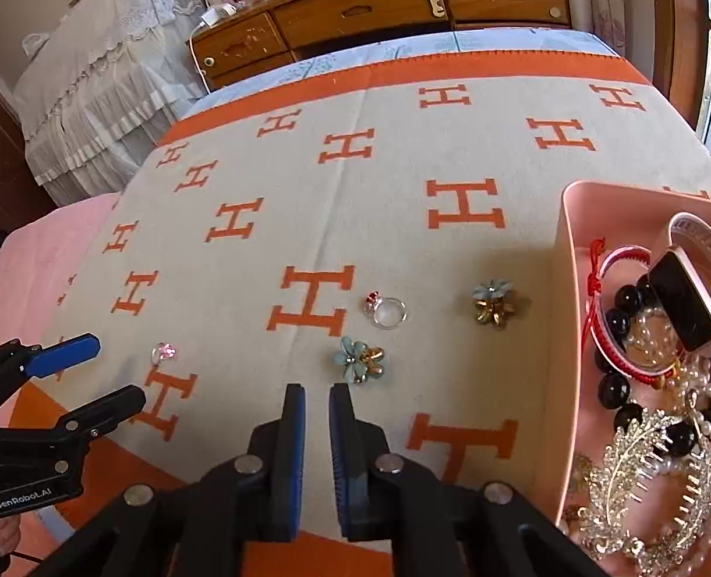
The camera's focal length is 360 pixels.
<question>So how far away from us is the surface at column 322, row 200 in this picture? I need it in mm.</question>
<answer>The distance between the lens and the surface at column 322, row 200 is 246 millimeters.</answer>
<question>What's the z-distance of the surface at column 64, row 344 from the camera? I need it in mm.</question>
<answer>The camera is separated from the surface at column 64, row 344 by 180 millimeters.</answer>
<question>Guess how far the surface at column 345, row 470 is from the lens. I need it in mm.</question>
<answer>The depth at the surface at column 345, row 470 is 76 millimeters.</answer>
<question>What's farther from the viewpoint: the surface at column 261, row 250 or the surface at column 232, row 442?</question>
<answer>Of the surface at column 261, row 250 and the surface at column 232, row 442, the one sitting further away is the surface at column 261, row 250.</answer>
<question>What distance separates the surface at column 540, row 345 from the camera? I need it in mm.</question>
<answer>From the lens, the surface at column 540, row 345 is about 146 millimeters away.</answer>
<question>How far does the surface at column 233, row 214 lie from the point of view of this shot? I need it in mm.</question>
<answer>The range from the camera to the surface at column 233, row 214 is 273 millimeters.</answer>
